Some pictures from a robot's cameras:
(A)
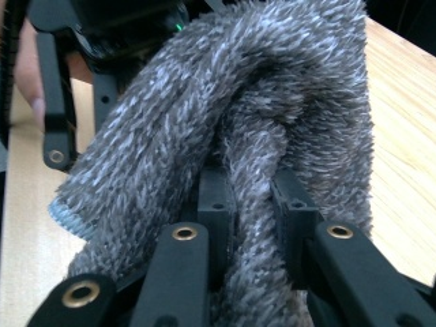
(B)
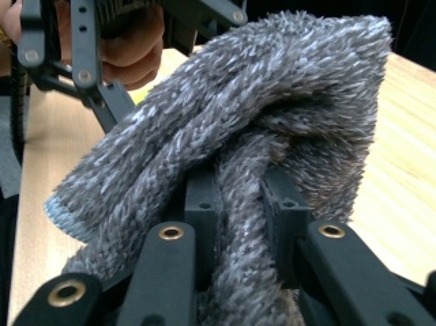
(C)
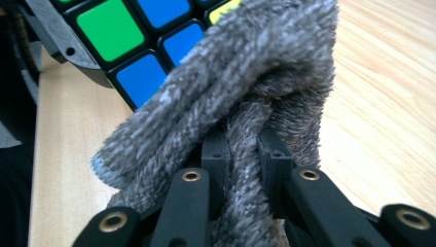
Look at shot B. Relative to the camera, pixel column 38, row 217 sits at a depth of 23cm.
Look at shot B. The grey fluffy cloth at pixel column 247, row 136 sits 9cm from the camera.
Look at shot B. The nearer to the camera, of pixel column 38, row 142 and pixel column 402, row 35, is pixel column 38, row 142.
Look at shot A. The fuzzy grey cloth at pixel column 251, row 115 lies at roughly 8cm from the camera.
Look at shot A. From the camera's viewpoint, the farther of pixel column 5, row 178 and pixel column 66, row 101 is pixel column 5, row 178.
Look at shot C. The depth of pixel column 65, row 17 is 10cm.
